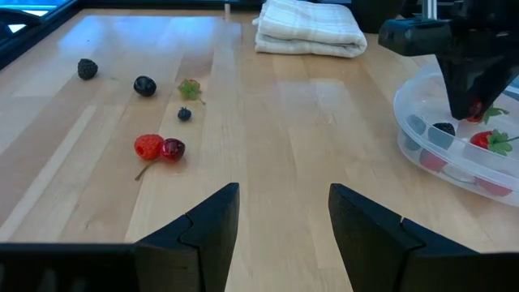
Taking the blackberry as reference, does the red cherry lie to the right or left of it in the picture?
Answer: right
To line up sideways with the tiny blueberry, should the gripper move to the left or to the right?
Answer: left
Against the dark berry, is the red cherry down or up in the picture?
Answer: down
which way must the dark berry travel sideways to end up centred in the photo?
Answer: right
